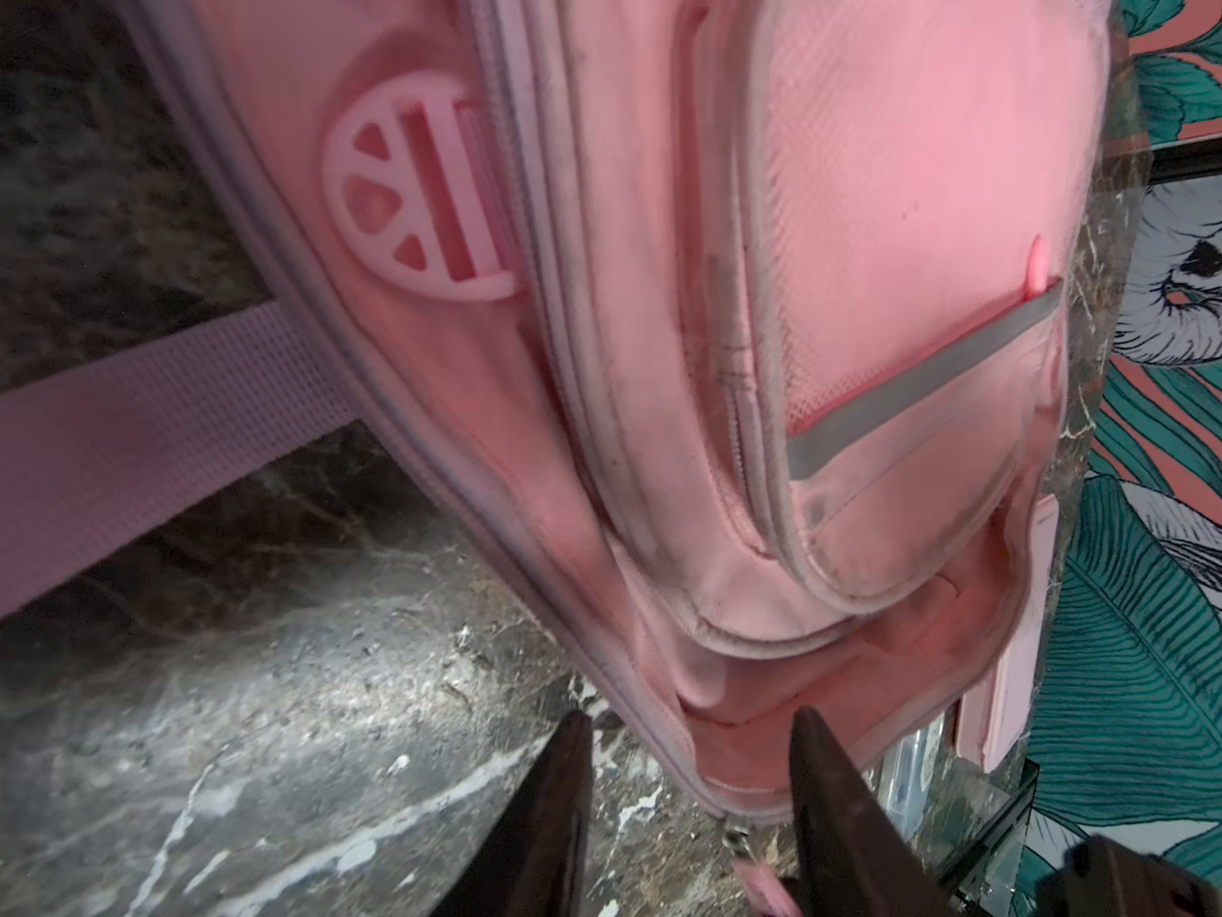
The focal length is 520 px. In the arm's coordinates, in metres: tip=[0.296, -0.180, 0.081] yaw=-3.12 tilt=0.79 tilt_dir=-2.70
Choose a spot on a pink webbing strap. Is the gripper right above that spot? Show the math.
Pink webbing strap: pixel (102, 447)
Spot straight below the gripper: (517, 606)
Offset right in the image ≈ -0.070 m
Offset up in the image ≈ 0.051 m
Image right, in the arm's axes = (cos(yaw), sin(yaw)) = (cos(-3.12), sin(-3.12)) = (-1.000, -0.022)
Image up, in the arm's axes = (-sin(yaw), cos(yaw)) = (0.022, -1.000)
Move = offset right × image right + offset up × image up = -0.070 × (-1.000, -0.022) + 0.051 × (0.022, -1.000) = (0.071, -0.049) m
New position = tip + move = (0.296, -0.180) + (0.071, -0.049) = (0.367, -0.229) m
Distance to move = √(0.071² + (-0.049)²) = 0.086 m
Lined up (within 0.02 m)? 0.086 ≥ 0.02, so no
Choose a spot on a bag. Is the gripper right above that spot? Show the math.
Bag: pixel (663, 253)
Spot straight below the gripper: (517, 606)
Offset right in the image ≈ 0.002 m
Offset up in the image ≈ 0.080 m
Image right, in the arm's axes = (cos(yaw), sin(yaw)) = (cos(-3.12), sin(-3.12)) = (-1.000, -0.022)
Image up, in the arm's axes = (-sin(yaw), cos(yaw)) = (0.022, -1.000)
Move = offset right × image right + offset up × image up = 0.002 × (-1.000, -0.022) + 0.080 × (0.022, -1.000) = (0.000, -0.080) m
New position = tip + move = (0.296, -0.180) + (0.000, -0.080) = (0.296, -0.260) m
Distance to move = √(0.000² + (-0.080)²) = 0.080 m
Lined up (within 0.02 m)? 0.080 ≥ 0.02, so no
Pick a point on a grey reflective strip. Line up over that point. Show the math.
Grey reflective strip: pixel (887, 399)
Spot straight below the gripper: (517, 606)
Offset right in the image ≈ 0.070 m
Offset up in the image ≈ 0.053 m
Image right, in the arm's axes = (cos(yaw), sin(yaw)) = (cos(-3.12), sin(-3.12)) = (-1.000, -0.022)
Image up, in the arm's axes = (-sin(yaw), cos(yaw)) = (0.022, -1.000)
Move = offset right × image right + offset up × image up = 0.070 × (-1.000, -0.022) + 0.053 × (0.022, -1.000) = (-0.069, -0.055) m
New position = tip + move = (0.296, -0.180) + (-0.069, -0.055) = (0.227, -0.235) m
Distance to move = √((-0.069)² + (-0.055)²) = 0.088 m
Lined up to begin with (within 0.02 m)? 0.088 ≥ 0.02, so no
